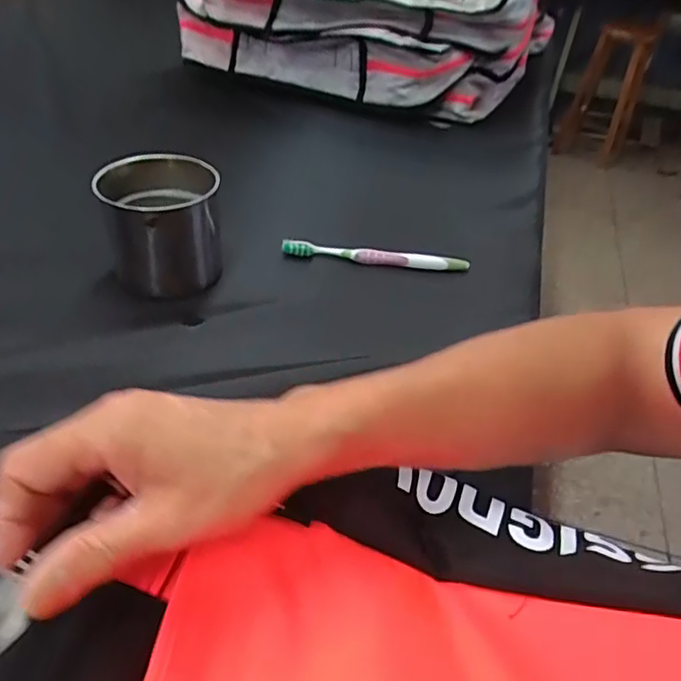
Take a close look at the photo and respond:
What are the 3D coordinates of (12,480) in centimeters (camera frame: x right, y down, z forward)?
(-12.7, 5.5, 22.3)

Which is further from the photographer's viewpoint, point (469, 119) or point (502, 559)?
point (469, 119)

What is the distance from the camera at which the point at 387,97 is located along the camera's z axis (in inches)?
36.08

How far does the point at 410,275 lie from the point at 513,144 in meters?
0.445

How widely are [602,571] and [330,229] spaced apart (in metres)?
1.009

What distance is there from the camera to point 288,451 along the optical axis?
246mm

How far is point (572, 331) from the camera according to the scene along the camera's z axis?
33.1cm

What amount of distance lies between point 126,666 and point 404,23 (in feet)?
3.082

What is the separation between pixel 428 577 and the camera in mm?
312

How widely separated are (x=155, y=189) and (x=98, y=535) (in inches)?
15.10

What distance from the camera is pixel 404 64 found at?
89.5 centimetres

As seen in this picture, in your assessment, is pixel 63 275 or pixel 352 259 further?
pixel 352 259

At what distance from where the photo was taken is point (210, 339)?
0.481 meters

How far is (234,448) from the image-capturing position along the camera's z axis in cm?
23.7

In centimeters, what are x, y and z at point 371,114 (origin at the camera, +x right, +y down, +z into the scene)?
(5.2, -37.6, 95.2)

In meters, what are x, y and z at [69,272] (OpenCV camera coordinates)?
(-0.254, -0.064, 0.537)

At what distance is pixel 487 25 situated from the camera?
2.929 ft

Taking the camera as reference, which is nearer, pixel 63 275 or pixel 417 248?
pixel 63 275

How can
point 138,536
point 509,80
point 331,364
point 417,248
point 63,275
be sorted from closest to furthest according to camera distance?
point 138,536, point 331,364, point 63,275, point 509,80, point 417,248

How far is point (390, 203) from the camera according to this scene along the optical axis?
1133 mm

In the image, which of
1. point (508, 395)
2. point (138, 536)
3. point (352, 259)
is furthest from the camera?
point (352, 259)

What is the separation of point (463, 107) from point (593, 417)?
0.727 meters

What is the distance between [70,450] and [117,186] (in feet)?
1.154
